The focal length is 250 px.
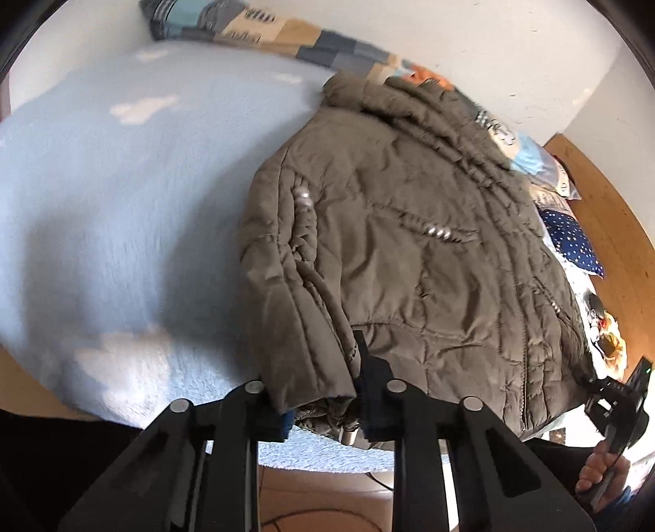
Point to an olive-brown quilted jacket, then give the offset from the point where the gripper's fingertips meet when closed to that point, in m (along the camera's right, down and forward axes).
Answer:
[409, 245], offset (0.060, -0.054, 0.043)

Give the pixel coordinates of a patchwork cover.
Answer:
(254,32)

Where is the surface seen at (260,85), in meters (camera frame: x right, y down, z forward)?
(-0.106, -0.305, 0.319)

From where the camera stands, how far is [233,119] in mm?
234

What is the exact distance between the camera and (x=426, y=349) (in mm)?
140

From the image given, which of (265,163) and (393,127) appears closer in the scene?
(265,163)

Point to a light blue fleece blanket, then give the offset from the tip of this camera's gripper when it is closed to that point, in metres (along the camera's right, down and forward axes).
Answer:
(122, 204), offset (-0.150, -0.085, 0.005)

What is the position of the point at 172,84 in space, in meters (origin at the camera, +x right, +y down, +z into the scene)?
(-0.238, -0.291, 0.252)

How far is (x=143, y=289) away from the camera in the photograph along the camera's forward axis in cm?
11.8

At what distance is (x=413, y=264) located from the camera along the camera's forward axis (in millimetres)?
166

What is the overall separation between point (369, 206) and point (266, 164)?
0.078 metres

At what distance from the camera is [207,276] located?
138 mm

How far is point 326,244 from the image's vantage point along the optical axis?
0.458 ft

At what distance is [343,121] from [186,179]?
17.1cm

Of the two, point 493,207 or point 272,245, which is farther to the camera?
point 493,207

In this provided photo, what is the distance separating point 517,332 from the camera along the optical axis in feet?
0.580

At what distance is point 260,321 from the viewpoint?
88mm

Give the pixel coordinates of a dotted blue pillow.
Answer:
(573, 242)

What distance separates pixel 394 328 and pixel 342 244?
2.25 inches

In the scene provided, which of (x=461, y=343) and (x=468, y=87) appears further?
(x=468, y=87)

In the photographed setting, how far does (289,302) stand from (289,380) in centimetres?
2.9
